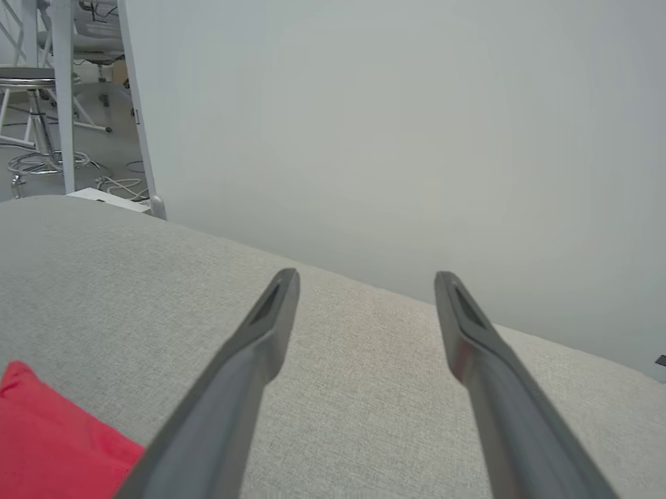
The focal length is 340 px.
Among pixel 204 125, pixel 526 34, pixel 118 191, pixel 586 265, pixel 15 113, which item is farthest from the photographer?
pixel 15 113

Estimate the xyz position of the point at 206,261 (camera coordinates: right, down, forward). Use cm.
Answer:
(-17.4, 1.7, 48.1)

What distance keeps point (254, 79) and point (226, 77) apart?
69 millimetres

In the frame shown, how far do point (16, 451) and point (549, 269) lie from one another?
2.153 ft

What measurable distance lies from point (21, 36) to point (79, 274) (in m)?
2.25

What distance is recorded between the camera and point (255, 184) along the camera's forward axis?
2.473 ft

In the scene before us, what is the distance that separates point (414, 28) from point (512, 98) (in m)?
0.17

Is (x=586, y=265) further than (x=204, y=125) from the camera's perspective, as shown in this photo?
No

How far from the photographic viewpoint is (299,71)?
1.944 ft

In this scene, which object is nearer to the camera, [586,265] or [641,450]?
[641,450]

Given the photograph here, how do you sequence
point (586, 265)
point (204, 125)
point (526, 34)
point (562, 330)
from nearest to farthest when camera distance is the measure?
1. point (526, 34)
2. point (586, 265)
3. point (562, 330)
4. point (204, 125)

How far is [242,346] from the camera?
7.7 cm

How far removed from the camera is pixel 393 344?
381 mm

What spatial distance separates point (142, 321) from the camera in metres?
0.37

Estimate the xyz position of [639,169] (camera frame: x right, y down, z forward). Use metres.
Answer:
(0.416, -0.109, 0.426)

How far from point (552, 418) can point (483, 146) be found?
523 millimetres

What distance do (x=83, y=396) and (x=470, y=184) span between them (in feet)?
1.80

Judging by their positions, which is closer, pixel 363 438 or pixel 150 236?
pixel 363 438

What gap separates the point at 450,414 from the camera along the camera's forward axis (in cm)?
31.1

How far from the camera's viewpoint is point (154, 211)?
94.9 centimetres

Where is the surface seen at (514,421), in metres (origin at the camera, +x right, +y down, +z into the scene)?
(0.033, 0.032, 0.060)

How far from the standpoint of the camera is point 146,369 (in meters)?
0.32

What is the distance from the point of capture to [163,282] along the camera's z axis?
1.406 ft
